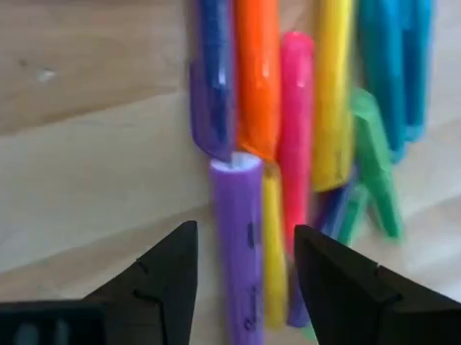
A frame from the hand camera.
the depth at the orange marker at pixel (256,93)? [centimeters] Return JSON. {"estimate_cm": 10.3}
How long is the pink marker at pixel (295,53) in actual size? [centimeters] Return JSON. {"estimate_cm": 8.9}
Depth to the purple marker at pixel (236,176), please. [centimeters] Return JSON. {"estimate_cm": 10.7}
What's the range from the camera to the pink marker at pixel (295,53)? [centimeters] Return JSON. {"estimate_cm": 10.4}
